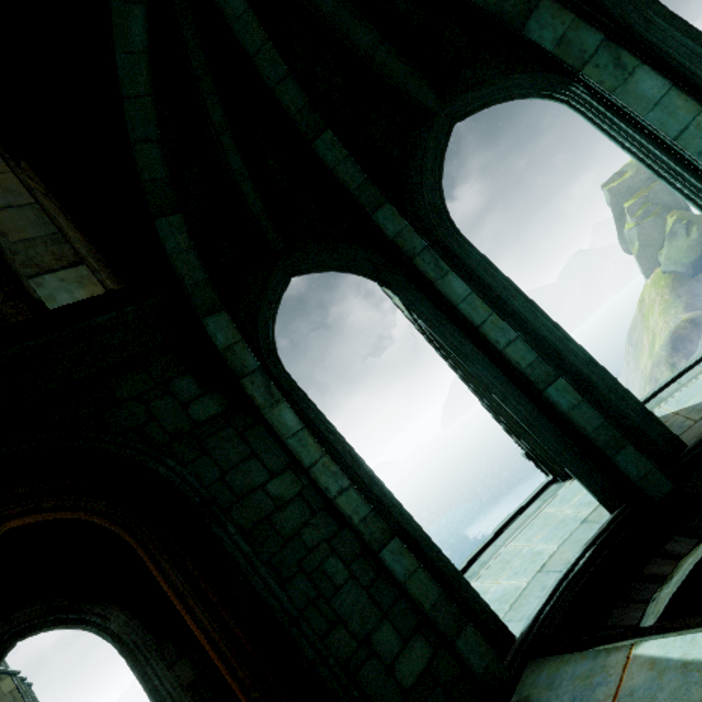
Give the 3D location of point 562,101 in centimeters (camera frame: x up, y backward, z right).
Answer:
(338, -679, 287)

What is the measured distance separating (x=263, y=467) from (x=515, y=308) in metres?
4.27

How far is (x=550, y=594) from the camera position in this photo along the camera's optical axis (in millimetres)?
6059

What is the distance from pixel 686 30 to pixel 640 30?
0.45 meters

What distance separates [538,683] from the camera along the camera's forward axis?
496 cm

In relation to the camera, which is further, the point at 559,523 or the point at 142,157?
the point at 559,523

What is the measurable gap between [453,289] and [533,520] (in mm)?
4904

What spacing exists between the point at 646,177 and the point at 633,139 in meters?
72.8

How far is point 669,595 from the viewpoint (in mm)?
5324

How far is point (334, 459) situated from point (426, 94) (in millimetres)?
5391

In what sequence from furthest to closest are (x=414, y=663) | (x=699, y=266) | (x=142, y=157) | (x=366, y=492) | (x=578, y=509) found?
(x=699, y=266) > (x=578, y=509) > (x=366, y=492) > (x=142, y=157) > (x=414, y=663)

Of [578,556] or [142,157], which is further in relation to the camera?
[578,556]

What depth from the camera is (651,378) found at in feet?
173

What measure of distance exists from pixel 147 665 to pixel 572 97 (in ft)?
38.4

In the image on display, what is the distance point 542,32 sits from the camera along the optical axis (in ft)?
19.7

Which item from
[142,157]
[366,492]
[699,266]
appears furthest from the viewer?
[699,266]

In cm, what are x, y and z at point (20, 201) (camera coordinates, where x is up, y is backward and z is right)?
(177, -565, -396)

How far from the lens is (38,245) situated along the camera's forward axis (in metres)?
5.40

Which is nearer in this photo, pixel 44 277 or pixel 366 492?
pixel 44 277

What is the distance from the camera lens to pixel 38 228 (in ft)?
18.1

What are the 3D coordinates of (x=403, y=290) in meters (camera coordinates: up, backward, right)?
(0.91, -7.54, 0.80)

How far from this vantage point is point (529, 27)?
604 centimetres

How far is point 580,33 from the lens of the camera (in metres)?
5.87
